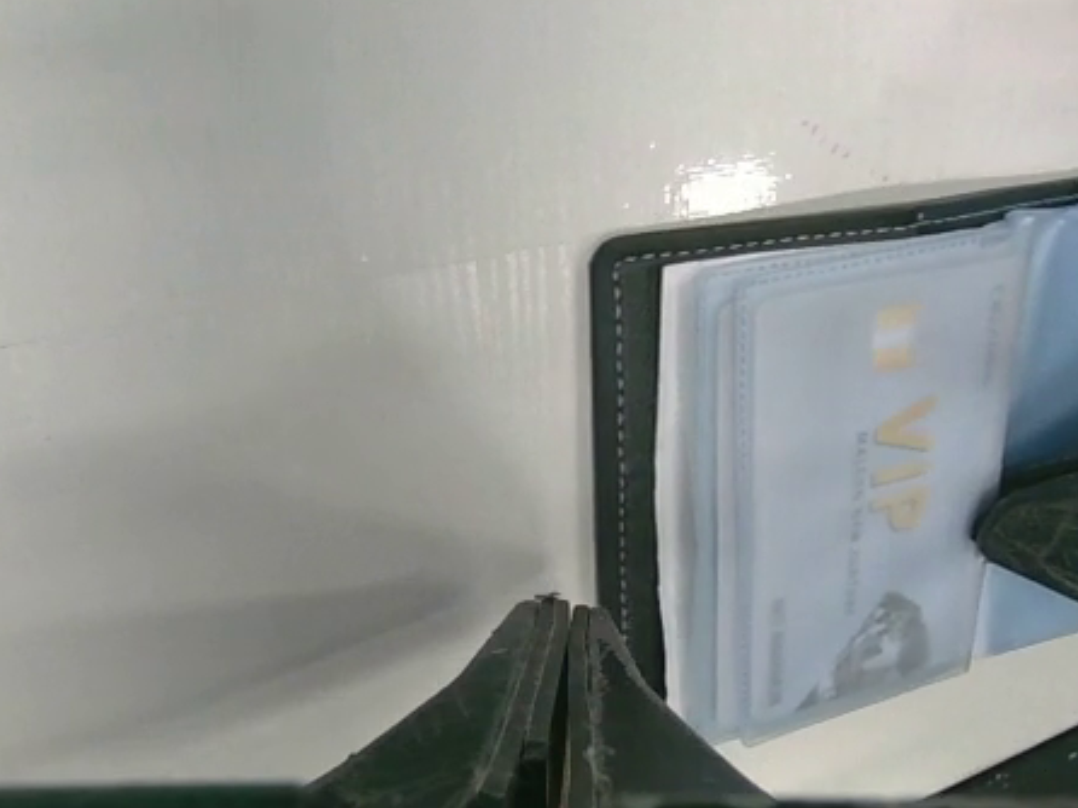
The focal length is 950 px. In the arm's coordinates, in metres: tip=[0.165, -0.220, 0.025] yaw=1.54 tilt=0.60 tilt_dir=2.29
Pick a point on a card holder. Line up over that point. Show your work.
Card holder: at (627, 267)
Going straight down, the gripper lands at: (532, 564)
Offset right in the image ~ 0.015 m
Offset up in the image ~ 0.050 m
Image right, in the arm's axes = (cos(yaw), sin(yaw)) = (cos(1.54), sin(1.54)) = (0.031, 1.000)
Image up, in the arm's axes = (-sin(yaw), cos(yaw)) = (-1.000, 0.031)
Move = offset right * image right + offset up * image up = 0.015 * (0.031, 1.000) + 0.050 * (-1.000, 0.031) = (-0.050, 0.017) m
Goal = tip + move = (0.165, -0.220) + (-0.050, 0.017) = (0.115, -0.203) m
Length of the move = sqrt((-0.050)**2 + 0.017**2) = 0.053 m
Lined up before moving (within 0.02 m)? 0.053 >= 0.02, so no
